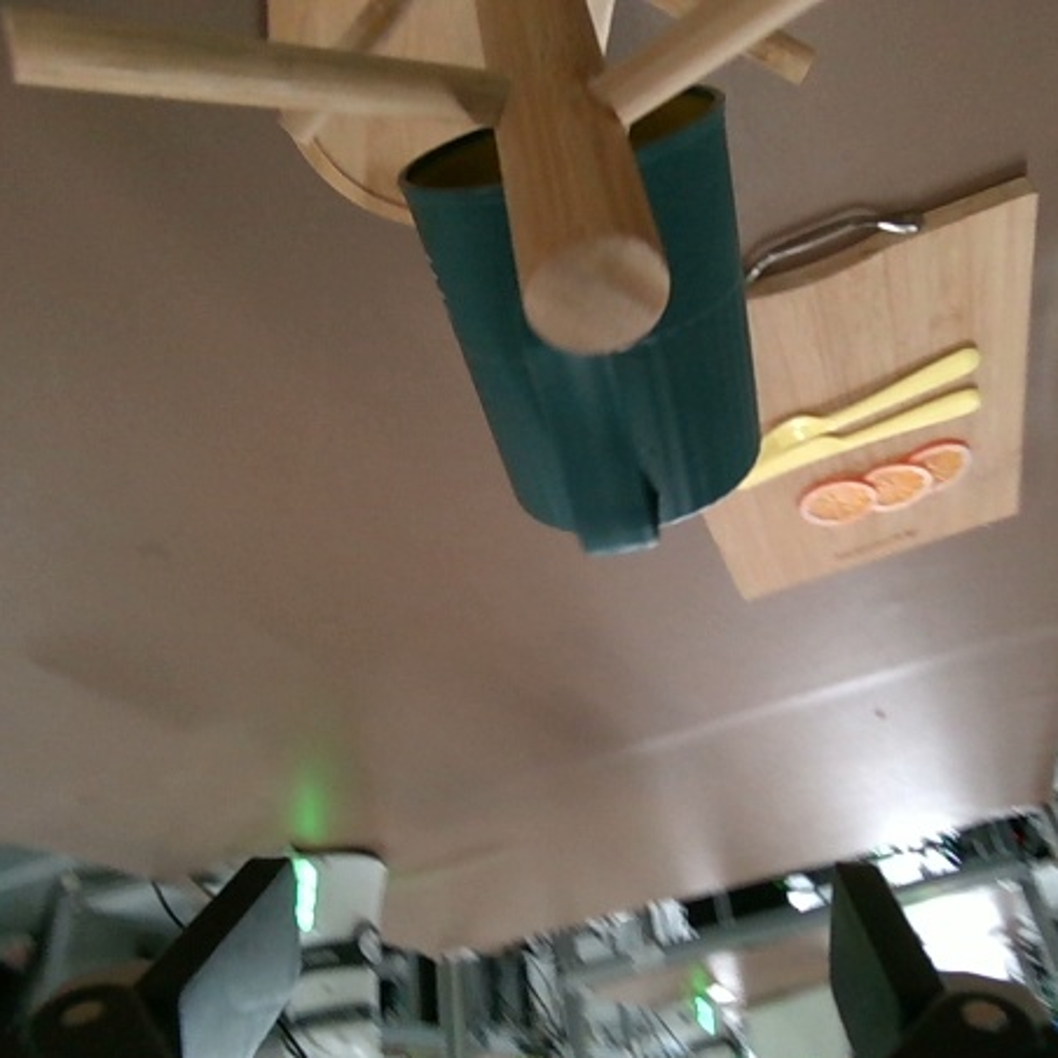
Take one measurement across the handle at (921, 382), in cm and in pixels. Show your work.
Real size ≈ 10.5 cm
Opposite edges: (826, 430), (979, 354)
Size in pixels = sqrt((979 - 826)^2 + (430 - 354)^2) = 171 px
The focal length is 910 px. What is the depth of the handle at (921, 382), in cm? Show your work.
Depth = focal length * real size / size in pixels = 910 * 10.5 / 171 = 55.9 cm
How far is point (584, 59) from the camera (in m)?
0.166
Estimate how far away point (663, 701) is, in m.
0.971
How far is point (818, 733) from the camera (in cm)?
112.9
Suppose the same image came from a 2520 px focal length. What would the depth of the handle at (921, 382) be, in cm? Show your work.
Depth = focal length * real size / size in pixels = 2520 * 10.5 / 171 = 154.7 cm
